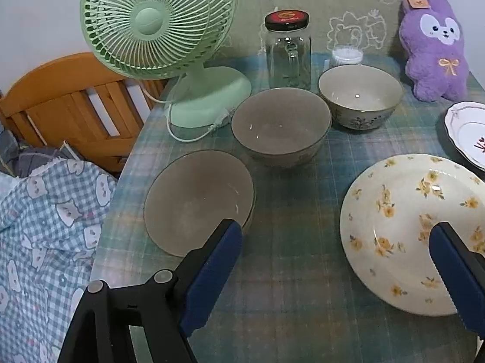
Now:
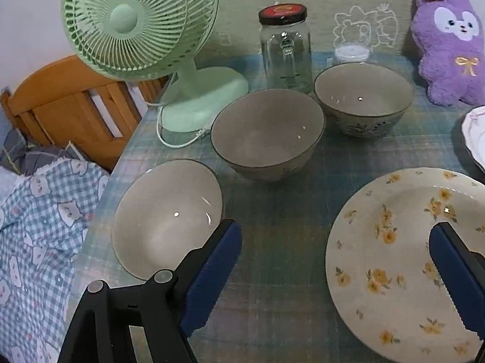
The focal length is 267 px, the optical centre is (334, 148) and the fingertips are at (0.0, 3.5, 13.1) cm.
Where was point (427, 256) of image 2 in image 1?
[422, 228]
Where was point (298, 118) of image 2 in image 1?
[308, 113]
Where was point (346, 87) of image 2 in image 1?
[346, 86]
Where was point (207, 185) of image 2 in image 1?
[235, 172]
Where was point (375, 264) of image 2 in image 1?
[379, 234]
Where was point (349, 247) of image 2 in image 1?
[359, 219]
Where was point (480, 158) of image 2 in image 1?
[461, 146]
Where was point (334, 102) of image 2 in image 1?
[335, 98]
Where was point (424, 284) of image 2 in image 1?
[420, 249]
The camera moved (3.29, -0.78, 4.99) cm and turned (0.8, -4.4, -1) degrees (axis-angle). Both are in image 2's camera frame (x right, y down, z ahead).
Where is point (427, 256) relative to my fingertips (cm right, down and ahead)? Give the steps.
In image 1: (422, 228)
Lens distortion: too large to triangulate
Depth ~ 24.1 cm
Right of the camera ~ 9.3 cm
Down from the camera ~ 10.8 cm
Offset = (right, down, depth) - fingertips = (9.3, 10.8, 24.1) - (0.0, 3.5, 13.1) = (9.3, 7.3, 11.0) cm
Between the fingers? no
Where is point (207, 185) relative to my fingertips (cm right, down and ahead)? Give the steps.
In image 1: (235, 172)
Lens distortion: too large to triangulate
Depth ~ 22.8 cm
Right of the camera ~ -11.9 cm
Down from the camera ~ 3.4 cm
Offset = (right, down, depth) - fingertips = (-11.9, 3.4, 22.8) - (0.0, 3.5, 13.1) = (-11.9, -0.1, 9.7) cm
Between the fingers? no
